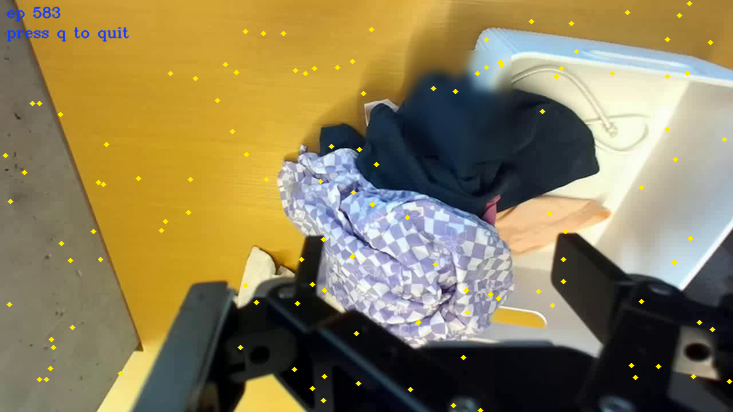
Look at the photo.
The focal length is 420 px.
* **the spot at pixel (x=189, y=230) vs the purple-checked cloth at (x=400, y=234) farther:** spot at pixel (x=189, y=230)
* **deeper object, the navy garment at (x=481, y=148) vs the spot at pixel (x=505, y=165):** spot at pixel (x=505, y=165)
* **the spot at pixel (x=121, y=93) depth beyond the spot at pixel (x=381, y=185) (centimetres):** 10.1
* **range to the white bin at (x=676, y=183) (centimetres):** 53.7
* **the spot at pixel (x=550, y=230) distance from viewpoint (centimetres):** 64.1
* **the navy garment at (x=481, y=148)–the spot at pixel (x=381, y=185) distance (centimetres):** 12.3
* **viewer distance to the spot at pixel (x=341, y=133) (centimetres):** 56.8
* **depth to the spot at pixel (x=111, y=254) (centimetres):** 76.5
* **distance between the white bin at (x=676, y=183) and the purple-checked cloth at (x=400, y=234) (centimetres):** 37.6
